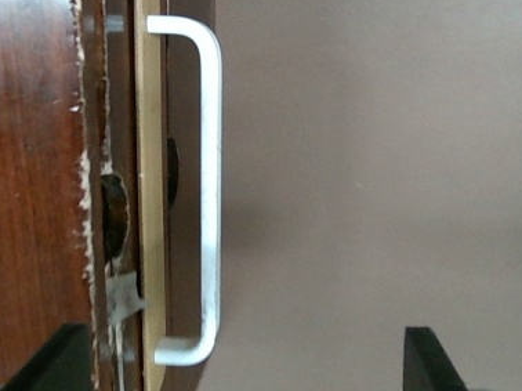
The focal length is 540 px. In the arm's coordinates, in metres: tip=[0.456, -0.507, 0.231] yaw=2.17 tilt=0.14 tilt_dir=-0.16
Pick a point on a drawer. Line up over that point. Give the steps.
Drawer: at (151, 184)
Spot straight below the gripper: (296, 177)
Offset right in the image ≈ -0.056 m
Offset up in the image ≈ 0.033 m
Image right, in the arm's axes = (cos(yaw), sin(yaw)) = (cos(2.17), sin(2.17)) = (-0.564, 0.826)
Image up, in the arm's axes = (-sin(yaw), cos(yaw)) = (-0.826, -0.564)
Move = offset right × image right + offset up × image up = -0.056 × (-0.564, 0.826) + 0.033 × (-0.826, -0.564) = (0.004, -0.065) m
Target = tip + move = (0.456, -0.507) + (0.004, -0.065) = (0.460, -0.572) m
Length of the move = √(0.004² + (-0.065)²) = 0.065 m
Lined up before the move (within 0.02 m)? 0.065 ≥ 0.02, so no
